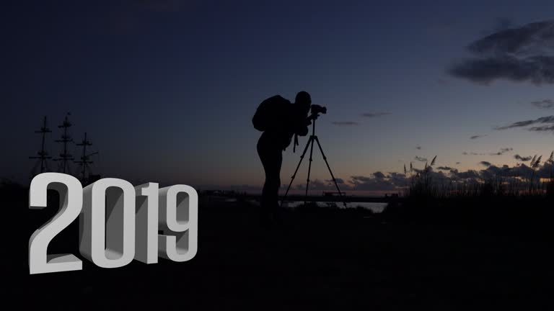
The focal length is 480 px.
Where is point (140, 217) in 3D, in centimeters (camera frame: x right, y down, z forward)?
(-147, 67, 512)

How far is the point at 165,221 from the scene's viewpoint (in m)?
4.91

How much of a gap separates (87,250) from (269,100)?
370cm

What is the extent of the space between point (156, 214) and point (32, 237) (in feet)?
3.67

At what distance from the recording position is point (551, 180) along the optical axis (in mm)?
10234

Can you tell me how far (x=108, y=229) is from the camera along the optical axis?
547 centimetres

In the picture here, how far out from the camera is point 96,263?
4.27 m

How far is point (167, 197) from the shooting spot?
4844 millimetres

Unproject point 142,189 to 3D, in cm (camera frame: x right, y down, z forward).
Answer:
(-134, 34, 474)

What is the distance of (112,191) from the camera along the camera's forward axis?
199 inches

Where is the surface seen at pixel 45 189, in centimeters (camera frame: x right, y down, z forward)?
(-208, 31, 430)

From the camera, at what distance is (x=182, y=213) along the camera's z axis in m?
5.39

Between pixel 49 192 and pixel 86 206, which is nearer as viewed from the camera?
pixel 86 206

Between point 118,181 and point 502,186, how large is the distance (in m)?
9.76

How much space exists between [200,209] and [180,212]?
8.74 m

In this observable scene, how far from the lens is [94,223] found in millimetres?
4367

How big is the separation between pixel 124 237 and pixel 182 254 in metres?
0.66

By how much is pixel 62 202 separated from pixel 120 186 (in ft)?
2.09

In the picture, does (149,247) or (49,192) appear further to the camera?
(49,192)

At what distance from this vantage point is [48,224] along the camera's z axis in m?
4.22
